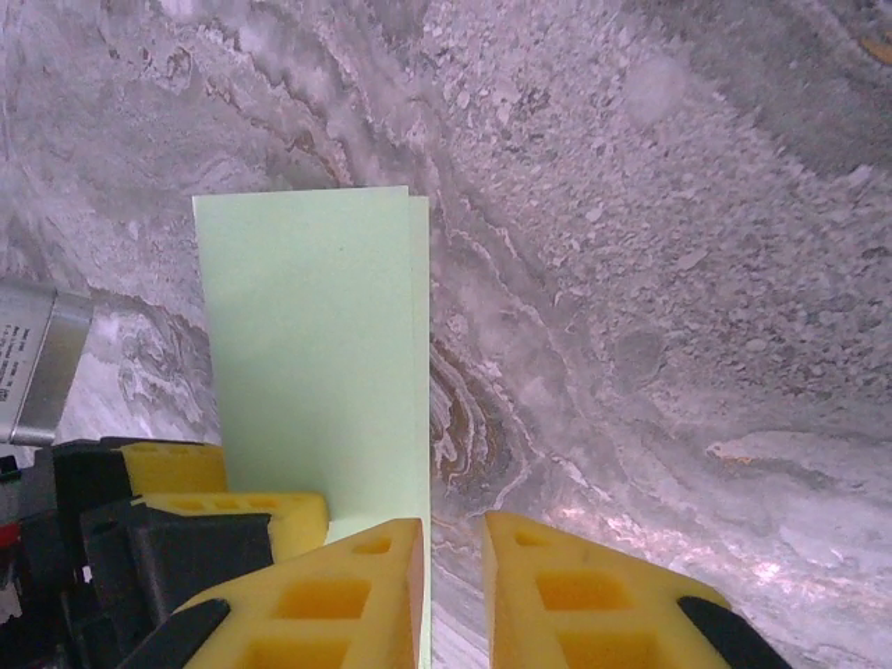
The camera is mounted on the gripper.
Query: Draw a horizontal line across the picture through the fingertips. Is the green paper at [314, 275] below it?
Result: no
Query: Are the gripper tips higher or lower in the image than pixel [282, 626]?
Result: higher
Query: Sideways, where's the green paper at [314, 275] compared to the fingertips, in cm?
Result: 4.5 cm left
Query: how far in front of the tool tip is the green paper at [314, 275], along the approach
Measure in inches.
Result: 4.0 in
